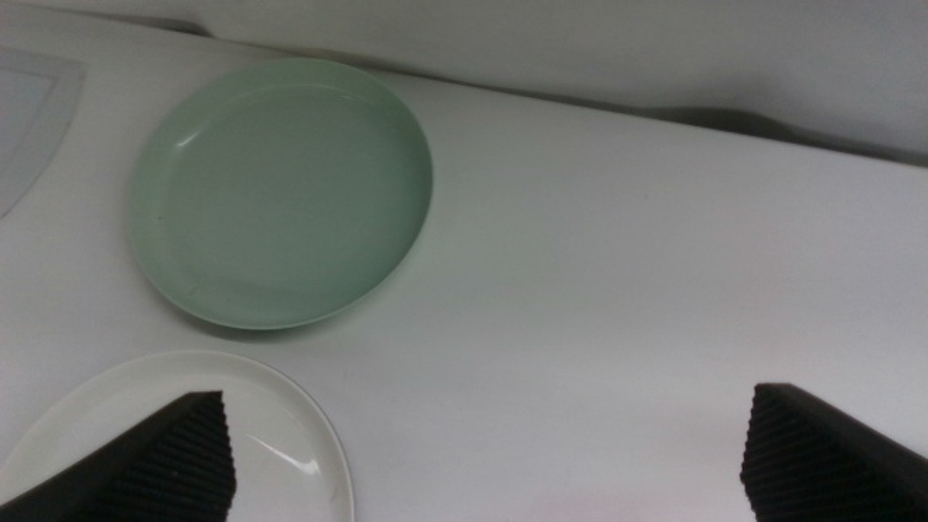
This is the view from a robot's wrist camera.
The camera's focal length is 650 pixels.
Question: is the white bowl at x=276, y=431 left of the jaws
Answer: Yes.

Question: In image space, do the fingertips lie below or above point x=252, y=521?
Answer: In the 2D image, the fingertips are above point x=252, y=521.

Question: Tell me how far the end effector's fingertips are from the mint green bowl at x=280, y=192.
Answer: Around 14.0 inches to the mint green bowl at x=280, y=192.

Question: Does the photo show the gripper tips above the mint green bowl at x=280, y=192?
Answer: No.

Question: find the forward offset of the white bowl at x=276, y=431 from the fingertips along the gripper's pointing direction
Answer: Roughly 8.5 inches ahead of the tips.

